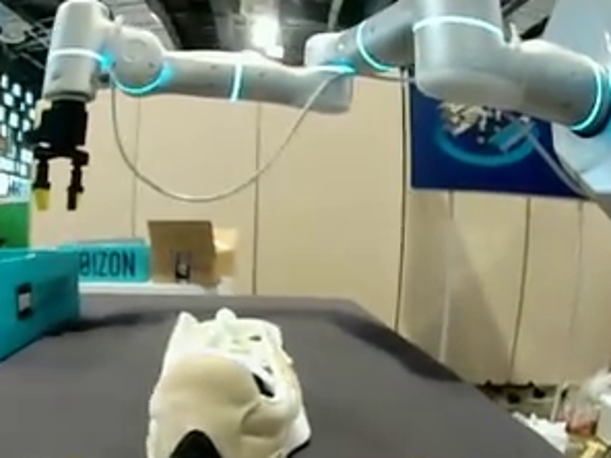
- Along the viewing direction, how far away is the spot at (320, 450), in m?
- Roughly 0.34 meters from the viewpoint.
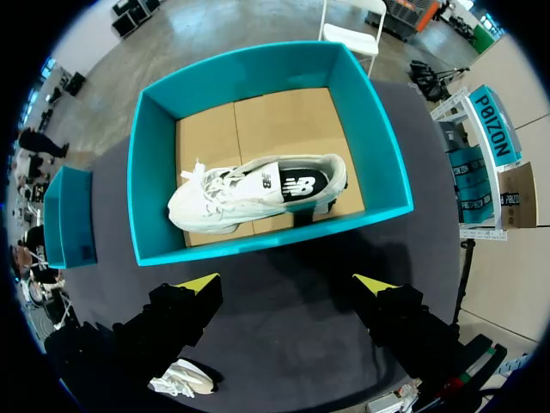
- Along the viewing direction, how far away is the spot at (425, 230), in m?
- Roughly 0.33 meters from the viewpoint.
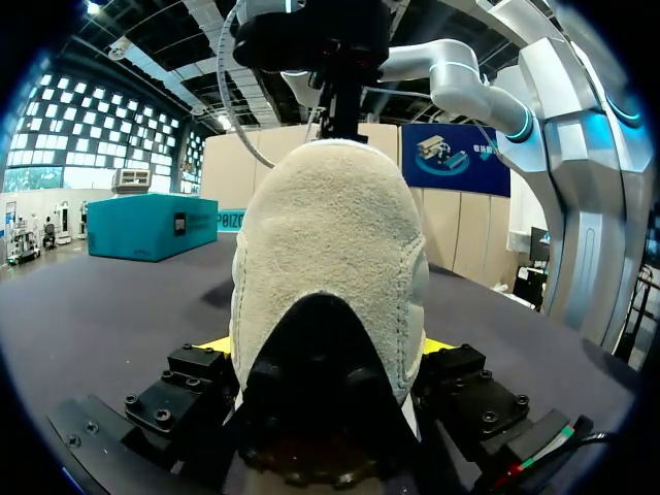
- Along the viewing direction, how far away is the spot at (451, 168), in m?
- Roughly 1.59 meters from the viewpoint.
